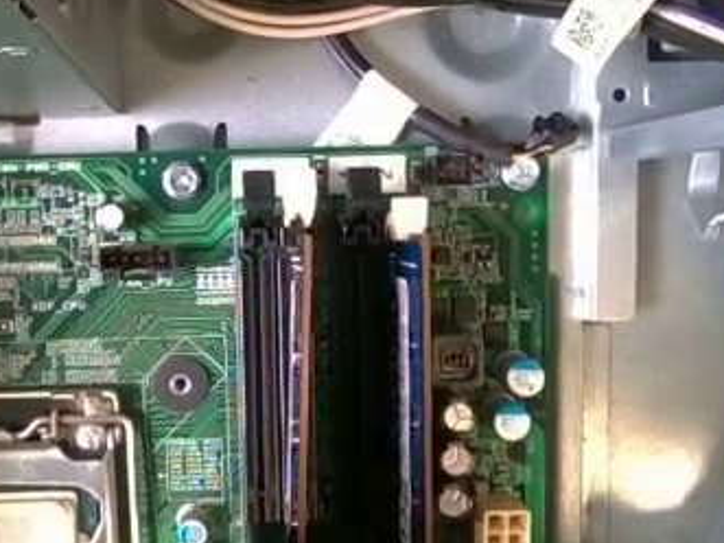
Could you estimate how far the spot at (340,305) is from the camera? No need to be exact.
~17 cm
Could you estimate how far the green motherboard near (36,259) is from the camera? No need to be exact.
~18 cm
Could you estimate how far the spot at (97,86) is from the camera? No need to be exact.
~15 cm
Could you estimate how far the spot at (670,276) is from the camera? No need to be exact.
~22 cm
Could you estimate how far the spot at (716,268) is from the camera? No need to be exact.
~22 cm
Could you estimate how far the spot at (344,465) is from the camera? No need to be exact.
~17 cm
